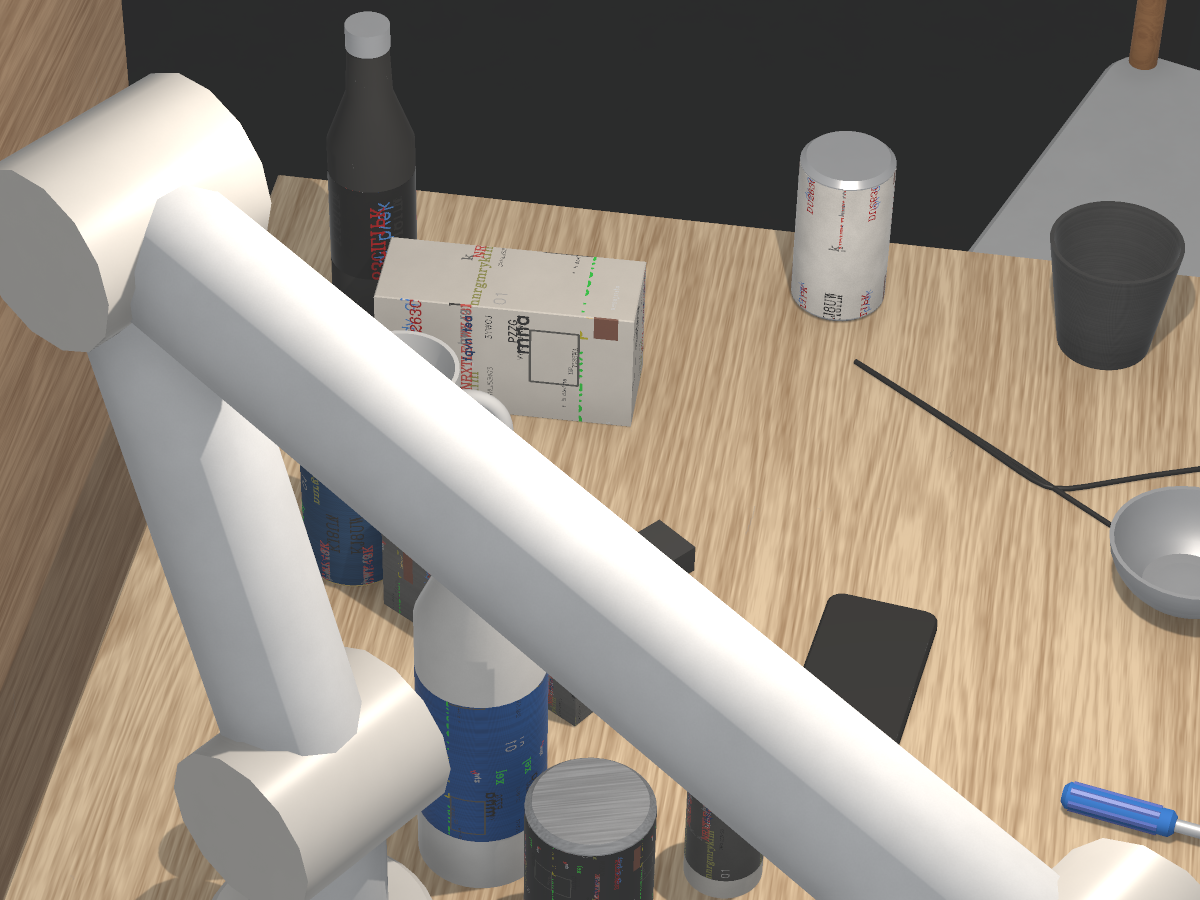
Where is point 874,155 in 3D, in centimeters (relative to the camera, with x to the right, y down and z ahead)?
(18.8, -20.1, 238.5)

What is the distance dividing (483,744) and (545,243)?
2.055 ft

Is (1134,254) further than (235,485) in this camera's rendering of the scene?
Yes

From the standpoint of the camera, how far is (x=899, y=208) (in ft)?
13.145

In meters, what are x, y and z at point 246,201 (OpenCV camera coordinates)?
(-0.175, -0.123, 1.729)

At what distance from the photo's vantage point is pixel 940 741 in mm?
2138

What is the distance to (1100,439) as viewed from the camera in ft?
7.719

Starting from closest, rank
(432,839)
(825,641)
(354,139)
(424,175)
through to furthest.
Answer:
(432,839) → (825,641) → (354,139) → (424,175)

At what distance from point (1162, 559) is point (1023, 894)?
0.787m

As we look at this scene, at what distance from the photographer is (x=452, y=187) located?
158.30 inches

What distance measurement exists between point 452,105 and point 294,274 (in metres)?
2.490

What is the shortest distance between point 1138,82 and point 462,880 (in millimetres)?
1616

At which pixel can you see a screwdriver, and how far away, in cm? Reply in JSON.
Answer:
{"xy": [1125, 811], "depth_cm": 207.7}

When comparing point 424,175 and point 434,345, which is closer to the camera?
point 434,345

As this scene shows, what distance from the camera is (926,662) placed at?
218.9 cm

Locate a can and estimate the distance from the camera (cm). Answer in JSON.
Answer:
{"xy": [843, 225], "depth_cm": 238.2}

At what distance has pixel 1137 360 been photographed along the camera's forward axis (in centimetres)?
241.1

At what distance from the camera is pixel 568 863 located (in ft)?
6.324

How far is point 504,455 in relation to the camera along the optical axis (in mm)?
1619
